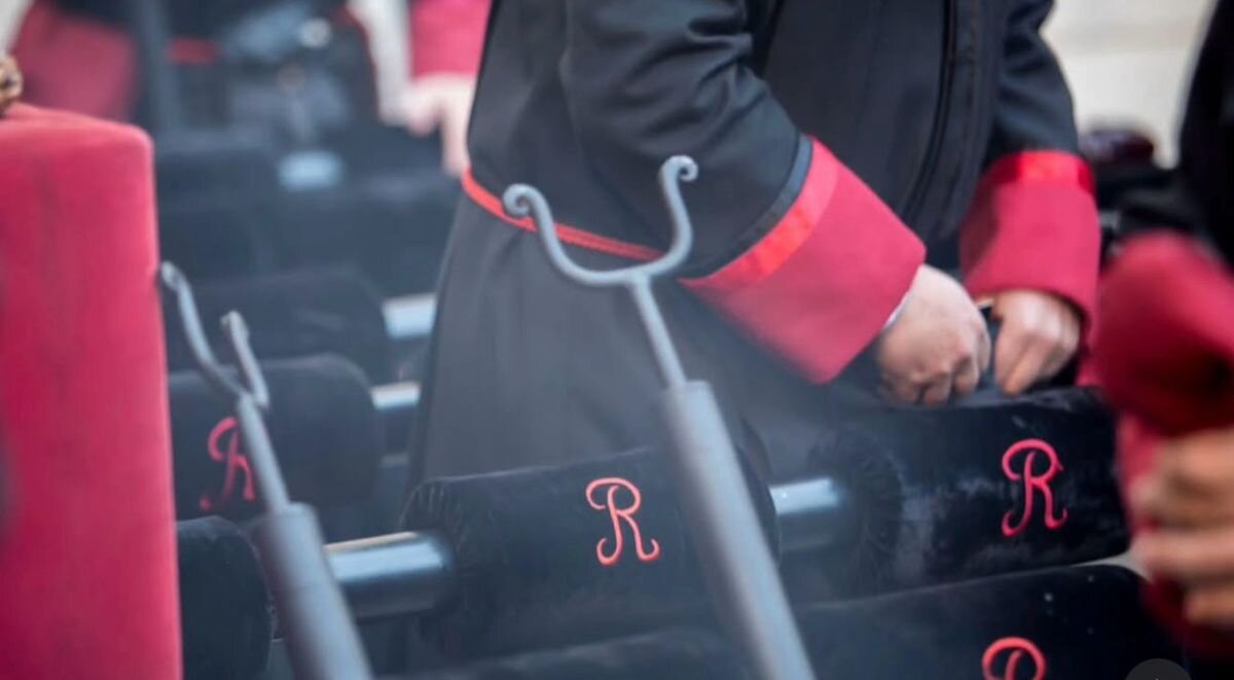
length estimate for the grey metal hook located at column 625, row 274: 0.7 ft
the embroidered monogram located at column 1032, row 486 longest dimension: 0.3 ft
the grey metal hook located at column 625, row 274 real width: 0.4 ft
